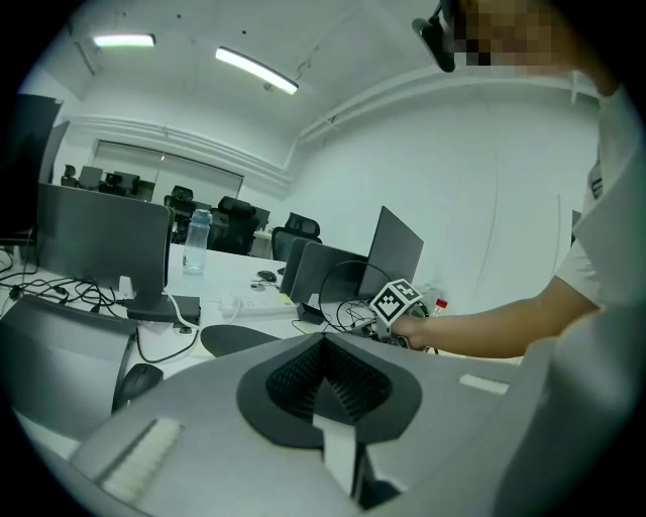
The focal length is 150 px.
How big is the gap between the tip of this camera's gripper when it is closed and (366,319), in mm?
596

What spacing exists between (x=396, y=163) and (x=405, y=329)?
1.743 meters

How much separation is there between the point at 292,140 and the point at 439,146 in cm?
297.5

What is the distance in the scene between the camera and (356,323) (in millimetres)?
573

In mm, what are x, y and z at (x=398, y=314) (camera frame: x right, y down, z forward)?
(151, 113, 269)

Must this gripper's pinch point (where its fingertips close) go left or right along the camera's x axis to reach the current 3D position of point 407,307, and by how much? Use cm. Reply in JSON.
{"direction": "right", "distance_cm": 15.6}

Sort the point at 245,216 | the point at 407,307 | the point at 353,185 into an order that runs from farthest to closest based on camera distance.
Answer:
1. the point at 353,185
2. the point at 245,216
3. the point at 407,307

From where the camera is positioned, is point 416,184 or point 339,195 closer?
point 416,184

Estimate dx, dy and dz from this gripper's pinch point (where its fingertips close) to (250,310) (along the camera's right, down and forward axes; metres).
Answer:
(-0.215, 0.103, 0.298)

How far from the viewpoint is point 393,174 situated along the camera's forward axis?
141.9 cm

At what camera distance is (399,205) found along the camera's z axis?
1.333m

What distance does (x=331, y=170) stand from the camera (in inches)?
89.03

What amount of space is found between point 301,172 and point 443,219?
295.1 centimetres

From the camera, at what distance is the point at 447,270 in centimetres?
93.8

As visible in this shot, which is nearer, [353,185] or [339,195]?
[353,185]

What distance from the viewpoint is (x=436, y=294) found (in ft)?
2.655

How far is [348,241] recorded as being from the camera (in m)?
1.768

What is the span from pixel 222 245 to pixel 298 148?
2.851 metres

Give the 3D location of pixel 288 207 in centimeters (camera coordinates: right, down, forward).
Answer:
(-72.1, -107.6, 315.3)

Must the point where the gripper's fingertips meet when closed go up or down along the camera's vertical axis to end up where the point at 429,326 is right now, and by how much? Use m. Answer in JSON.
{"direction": "down", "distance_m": 0.091}

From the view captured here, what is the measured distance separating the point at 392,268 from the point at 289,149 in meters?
3.449

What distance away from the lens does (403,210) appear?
1295 millimetres

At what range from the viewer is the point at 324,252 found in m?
0.562

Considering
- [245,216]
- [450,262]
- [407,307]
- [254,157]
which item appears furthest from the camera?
[254,157]

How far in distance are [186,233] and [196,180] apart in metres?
1.320

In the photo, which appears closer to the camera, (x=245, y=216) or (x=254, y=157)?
(x=245, y=216)

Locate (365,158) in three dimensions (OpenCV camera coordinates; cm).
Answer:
(58.2, -130.3, 174.3)
